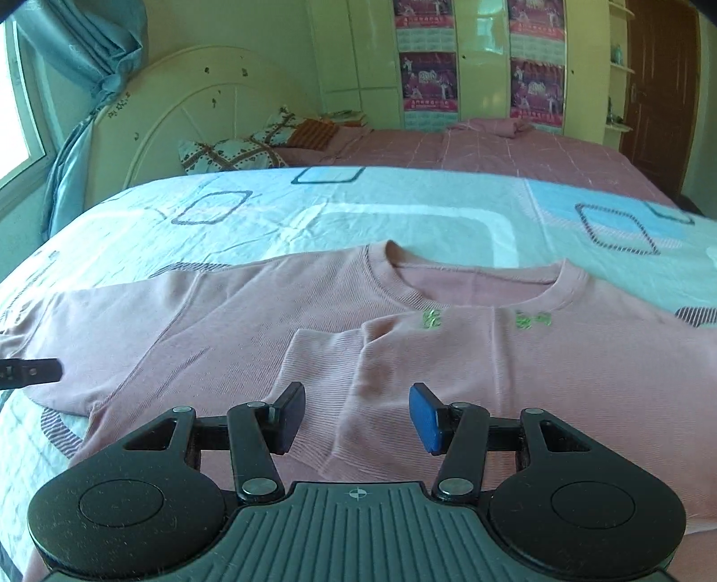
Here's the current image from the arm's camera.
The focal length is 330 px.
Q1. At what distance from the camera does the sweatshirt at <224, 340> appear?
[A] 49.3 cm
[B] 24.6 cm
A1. B

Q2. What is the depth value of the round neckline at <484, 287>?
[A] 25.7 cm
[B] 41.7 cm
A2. A

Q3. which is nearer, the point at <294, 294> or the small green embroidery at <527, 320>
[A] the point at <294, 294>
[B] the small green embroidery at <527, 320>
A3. B

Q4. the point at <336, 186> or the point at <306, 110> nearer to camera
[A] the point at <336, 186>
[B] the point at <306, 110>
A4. A

